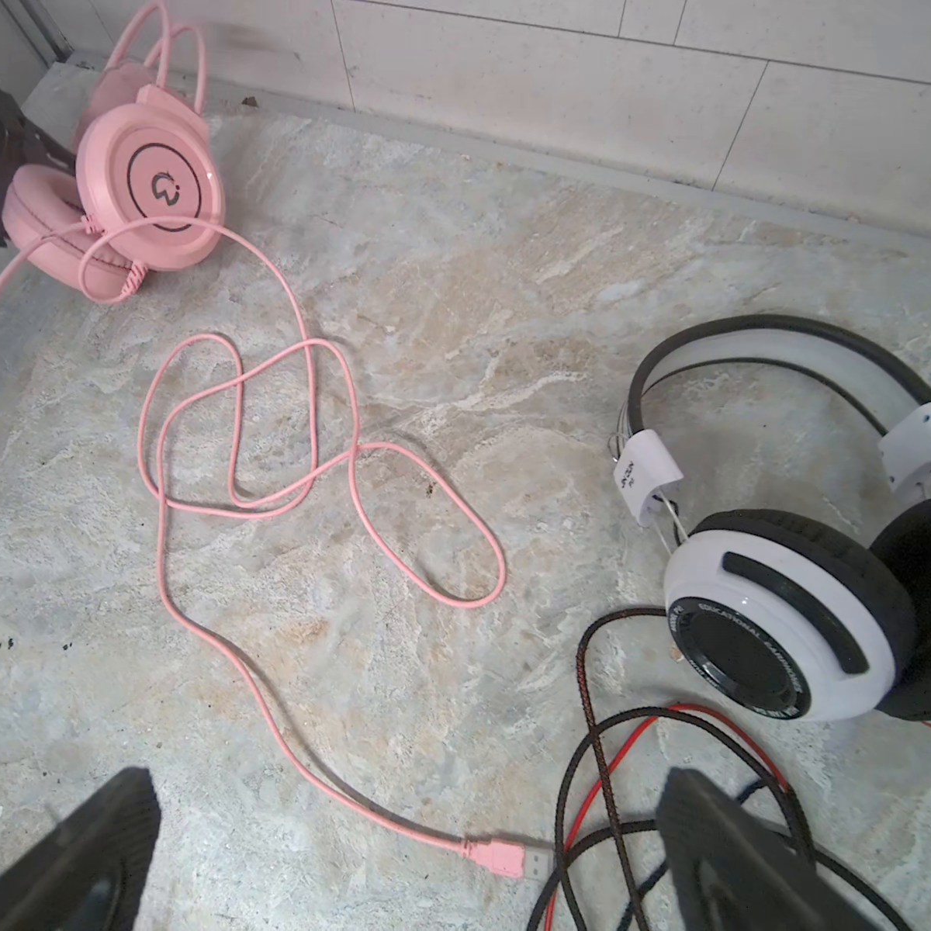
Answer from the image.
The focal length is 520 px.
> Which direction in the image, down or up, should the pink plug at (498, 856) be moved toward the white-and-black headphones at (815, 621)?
Up.
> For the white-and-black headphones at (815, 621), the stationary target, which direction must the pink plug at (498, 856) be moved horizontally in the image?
Right.
